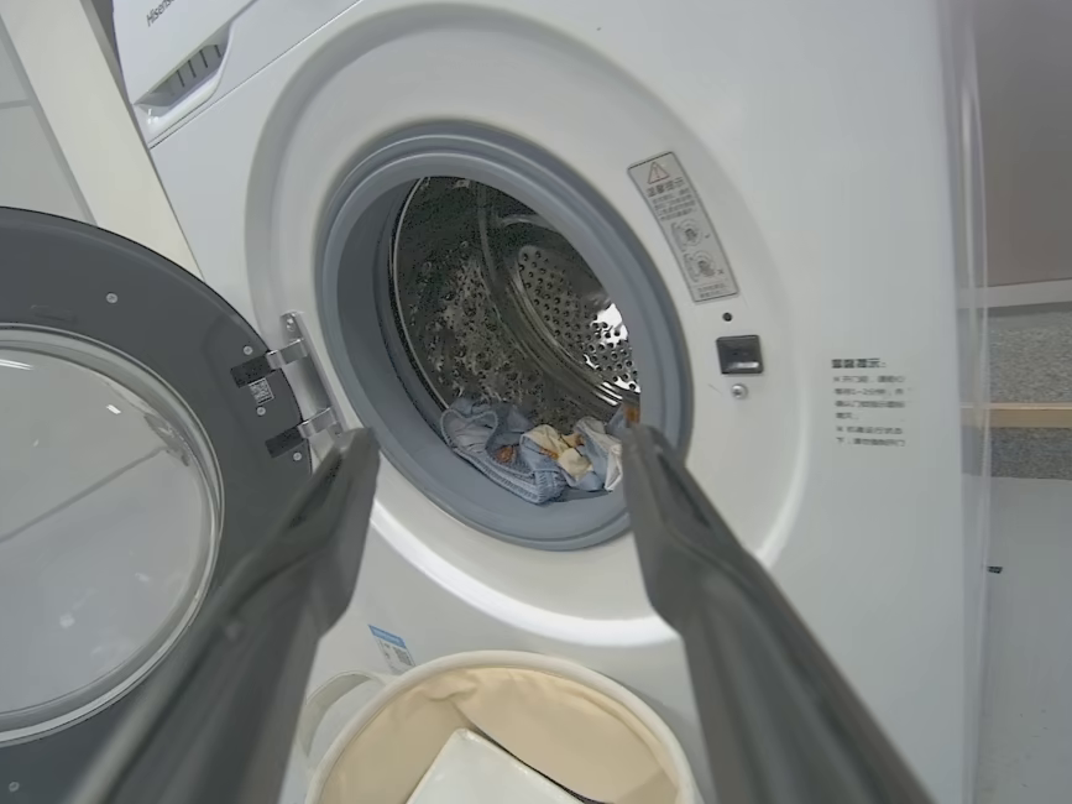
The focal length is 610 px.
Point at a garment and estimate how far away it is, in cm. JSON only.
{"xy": [485, 424], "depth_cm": 61.0}
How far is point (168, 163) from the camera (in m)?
0.549
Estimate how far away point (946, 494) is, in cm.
28.5
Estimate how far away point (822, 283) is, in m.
0.280
